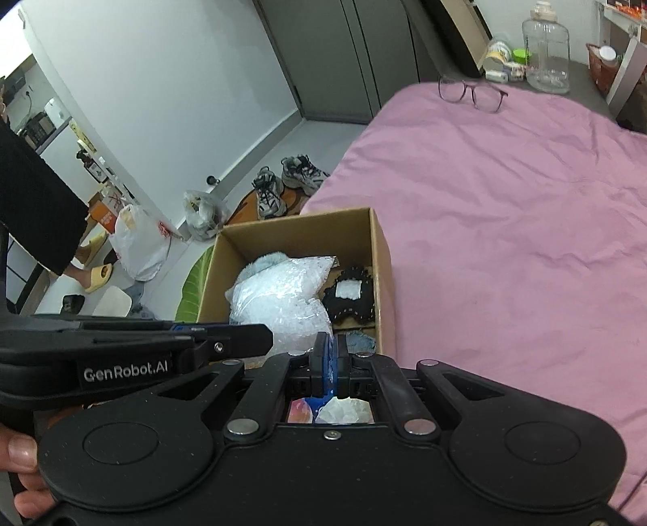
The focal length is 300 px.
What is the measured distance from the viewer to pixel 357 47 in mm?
1029

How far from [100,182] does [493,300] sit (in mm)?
1556

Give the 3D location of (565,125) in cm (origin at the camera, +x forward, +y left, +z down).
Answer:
(36.0, -40.3, -24.4)

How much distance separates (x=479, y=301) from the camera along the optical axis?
274mm

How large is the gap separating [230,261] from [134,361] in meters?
0.223

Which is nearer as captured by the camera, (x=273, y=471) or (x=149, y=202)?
(x=273, y=471)

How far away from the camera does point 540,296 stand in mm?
252

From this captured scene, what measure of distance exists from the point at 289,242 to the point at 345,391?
21.8cm

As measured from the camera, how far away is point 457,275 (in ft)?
0.975

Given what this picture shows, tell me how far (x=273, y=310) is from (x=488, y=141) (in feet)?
1.348

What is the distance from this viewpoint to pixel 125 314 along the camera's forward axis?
3.517 ft

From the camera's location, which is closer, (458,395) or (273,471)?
(273,471)

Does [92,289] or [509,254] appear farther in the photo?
[92,289]

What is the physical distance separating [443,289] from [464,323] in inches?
1.71

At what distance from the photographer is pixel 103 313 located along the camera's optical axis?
112.6cm

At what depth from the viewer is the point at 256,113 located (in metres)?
1.319

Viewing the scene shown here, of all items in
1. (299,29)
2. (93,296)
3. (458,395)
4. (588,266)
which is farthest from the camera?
(93,296)

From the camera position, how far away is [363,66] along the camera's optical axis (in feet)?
3.613

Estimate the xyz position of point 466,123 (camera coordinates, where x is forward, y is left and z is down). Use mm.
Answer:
(416, -217, -232)

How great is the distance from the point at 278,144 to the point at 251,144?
164mm

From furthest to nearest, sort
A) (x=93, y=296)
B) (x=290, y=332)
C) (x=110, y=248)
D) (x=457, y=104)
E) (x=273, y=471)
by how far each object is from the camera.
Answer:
1. (x=110, y=248)
2. (x=93, y=296)
3. (x=457, y=104)
4. (x=290, y=332)
5. (x=273, y=471)

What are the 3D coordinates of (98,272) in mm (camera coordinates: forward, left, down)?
(1265, 1251, 27)

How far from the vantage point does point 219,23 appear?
938 mm
